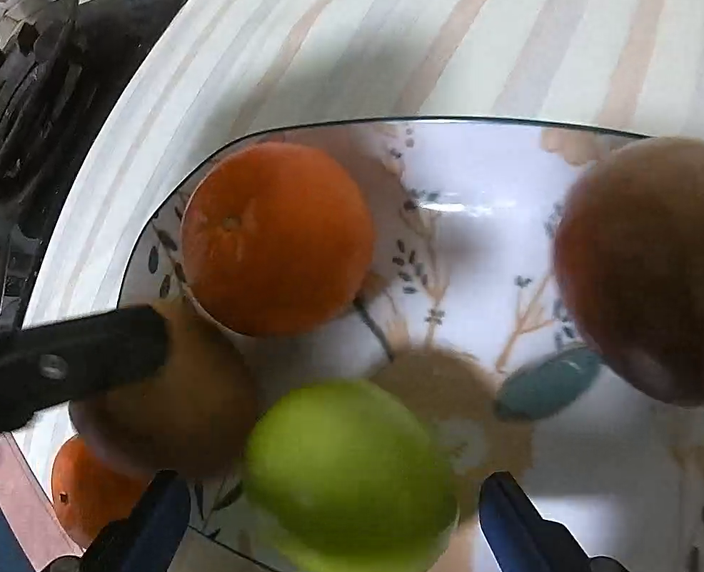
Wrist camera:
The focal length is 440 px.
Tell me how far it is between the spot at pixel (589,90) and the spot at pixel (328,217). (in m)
I'd say 0.121m.
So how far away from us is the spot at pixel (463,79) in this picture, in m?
About 0.168m.
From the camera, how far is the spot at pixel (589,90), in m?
0.146m or so.
